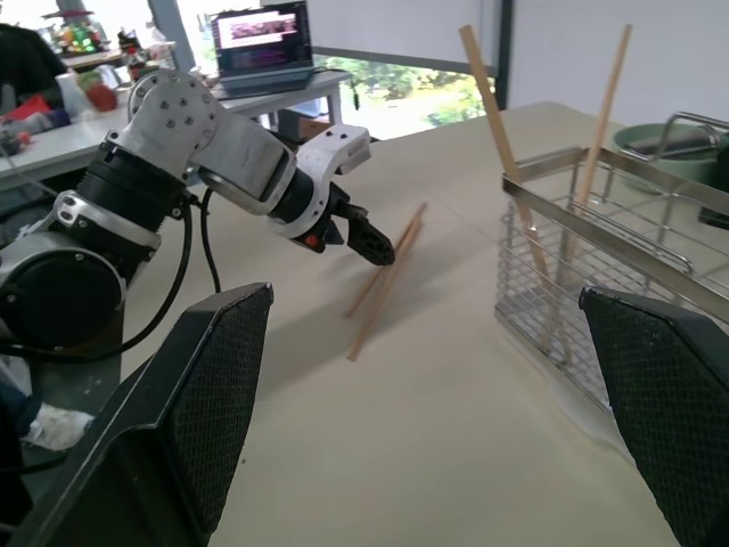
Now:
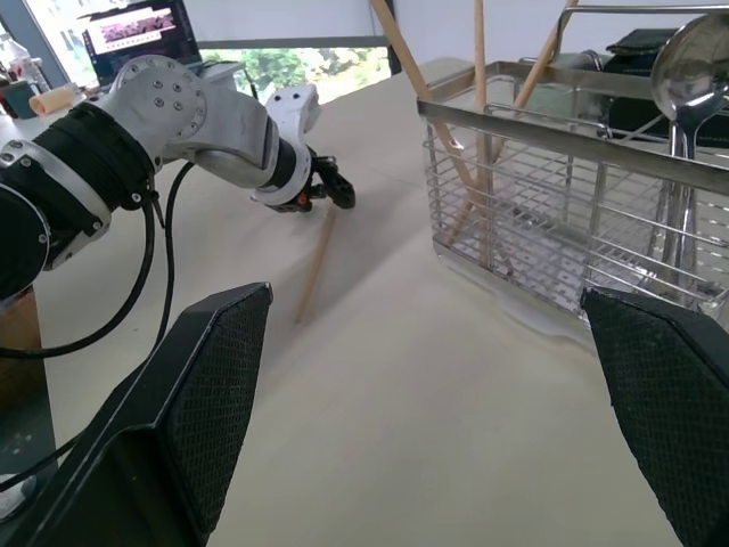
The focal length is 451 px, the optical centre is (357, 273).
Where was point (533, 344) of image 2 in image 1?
[574, 443]
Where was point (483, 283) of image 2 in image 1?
[537, 363]
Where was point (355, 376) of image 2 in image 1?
[389, 429]
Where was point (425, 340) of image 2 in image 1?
[464, 409]
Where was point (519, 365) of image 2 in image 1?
[554, 462]
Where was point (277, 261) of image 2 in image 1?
[341, 291]
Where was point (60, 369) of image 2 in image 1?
[132, 352]
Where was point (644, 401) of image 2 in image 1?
on the gripper
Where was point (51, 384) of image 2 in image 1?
[122, 364]
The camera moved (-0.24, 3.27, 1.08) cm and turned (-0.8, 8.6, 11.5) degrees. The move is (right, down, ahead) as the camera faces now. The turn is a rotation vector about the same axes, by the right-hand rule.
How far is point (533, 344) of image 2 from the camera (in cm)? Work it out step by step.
Match in image 1: (574, 443)
Lens distortion: small
With the camera's turn undone = (574, 443) rotated by (0.8, -8.6, -11.5) degrees = (522, 389)
Shift in y = 389 − 344 = 45 px
Pixels from centre = 389 − 273 = 116 px
Depth = (focal length × move down − pixels from centre × move ahead) / shift = (451 × 3.27 − 116 × 1.08) / 45 = (1474.77 − 125.28) / 45 = 1349.49 / 45 = 30.0 cm
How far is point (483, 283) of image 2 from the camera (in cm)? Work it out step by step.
Match in image 1: (537, 363)
Lens distortion: small
With the camera's turn undone = (537, 363) rotated by (0.8, -8.6, -11.5) degrees = (475, 323)
Shift in y = 323 − 283 = 40 px
Pixels from centre = 323 − 273 = 50 px
Depth = (focal length × move down − pixels from centre × move ahead) / shift = (451 × 3.27 − 50 × 1.08) / 40 = (1474.77 − 54) / 40 = 1420.77 / 40 = 35.5 cm
